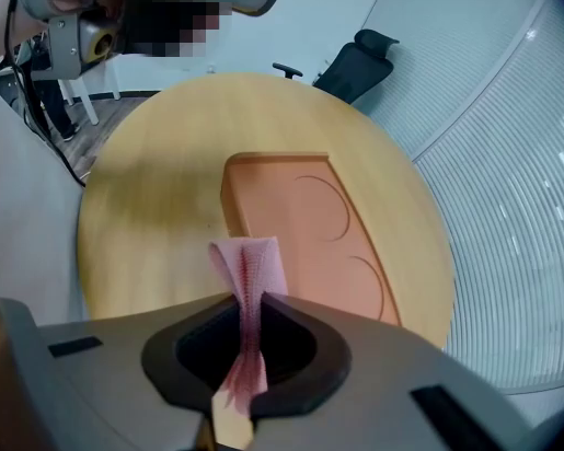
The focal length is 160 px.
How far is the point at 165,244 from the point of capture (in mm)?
170

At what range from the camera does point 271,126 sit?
33.9 cm

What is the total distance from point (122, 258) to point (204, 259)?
0.10 meters

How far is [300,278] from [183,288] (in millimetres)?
129

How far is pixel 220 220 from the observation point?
21.1cm

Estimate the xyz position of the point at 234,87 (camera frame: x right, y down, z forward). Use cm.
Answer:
(-12.4, -40.1, 37.4)

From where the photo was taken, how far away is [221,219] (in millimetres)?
212

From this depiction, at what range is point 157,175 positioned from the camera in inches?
7.73

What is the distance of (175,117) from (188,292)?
328 millimetres

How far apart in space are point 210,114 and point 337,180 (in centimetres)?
29.4

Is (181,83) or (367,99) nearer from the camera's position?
(181,83)

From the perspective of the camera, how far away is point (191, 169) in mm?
223

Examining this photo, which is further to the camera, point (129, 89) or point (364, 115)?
point (129, 89)

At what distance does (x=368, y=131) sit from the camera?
0.55 metres

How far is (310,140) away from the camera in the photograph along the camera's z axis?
36.9 cm

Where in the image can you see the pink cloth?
(249, 275)

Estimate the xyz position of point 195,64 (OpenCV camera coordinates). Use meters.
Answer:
(-0.781, -1.569, 1.038)

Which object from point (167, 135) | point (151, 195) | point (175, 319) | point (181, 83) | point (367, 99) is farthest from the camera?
point (367, 99)
